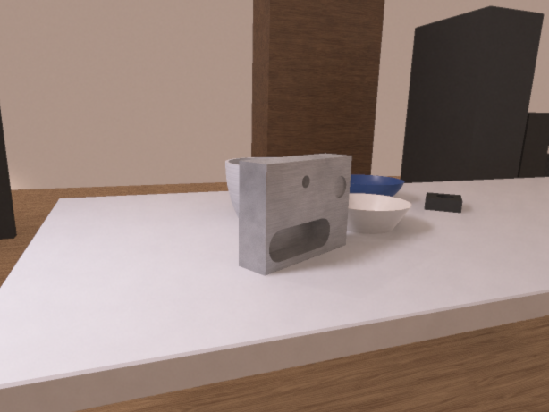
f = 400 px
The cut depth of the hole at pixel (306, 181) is 0.6 cm.
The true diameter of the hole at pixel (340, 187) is 2.7 cm.
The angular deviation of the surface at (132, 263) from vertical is 90 deg.
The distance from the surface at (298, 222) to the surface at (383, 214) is 16.9 cm.
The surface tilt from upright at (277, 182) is 0 deg.
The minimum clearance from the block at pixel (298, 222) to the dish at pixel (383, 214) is 3.8 cm.
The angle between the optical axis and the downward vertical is 78 deg.
